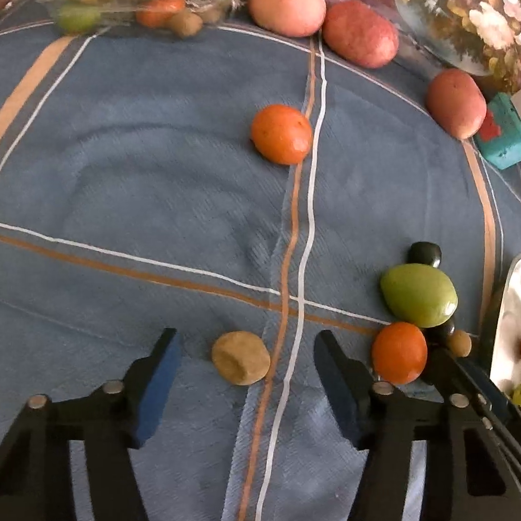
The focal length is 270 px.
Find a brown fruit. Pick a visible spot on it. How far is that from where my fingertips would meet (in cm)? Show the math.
Where the fingertips would meet: pixel (244, 331), depth ≈ 13.1 cm
Brown fruit: pixel (240, 357), depth ≈ 11.4 cm
Forward = object depth - fingertip depth = 11.4 - 13.1 = -1.7 cm
Right of the fingertips ≈ -0.1 cm
Down from the fingertips ≈ 0.8 cm
Total distance = √(forward² + right² + down²) = √((-1.7)² + (-0.1)² + 0.8²) = 1.9 cm
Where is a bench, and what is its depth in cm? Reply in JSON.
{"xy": [133, 197], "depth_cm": 13.5}
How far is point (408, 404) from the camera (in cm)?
6.2
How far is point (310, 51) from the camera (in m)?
0.194
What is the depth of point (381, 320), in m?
0.153
